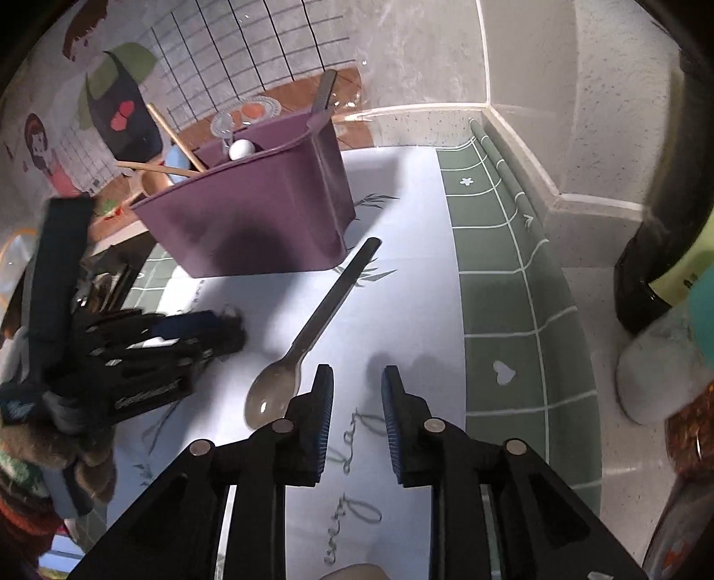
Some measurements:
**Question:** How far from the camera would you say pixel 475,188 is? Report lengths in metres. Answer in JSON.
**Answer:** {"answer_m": 0.230}

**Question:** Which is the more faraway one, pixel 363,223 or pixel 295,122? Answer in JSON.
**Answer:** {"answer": "pixel 363,223"}

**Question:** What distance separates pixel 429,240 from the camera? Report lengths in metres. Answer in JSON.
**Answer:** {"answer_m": 0.207}

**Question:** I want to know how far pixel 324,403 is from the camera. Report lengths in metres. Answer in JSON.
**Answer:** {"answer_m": 0.097}

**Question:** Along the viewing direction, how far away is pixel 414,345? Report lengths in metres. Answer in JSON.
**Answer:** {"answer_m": 0.164}

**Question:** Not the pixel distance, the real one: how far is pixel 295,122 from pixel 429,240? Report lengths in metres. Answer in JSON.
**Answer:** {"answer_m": 0.144}

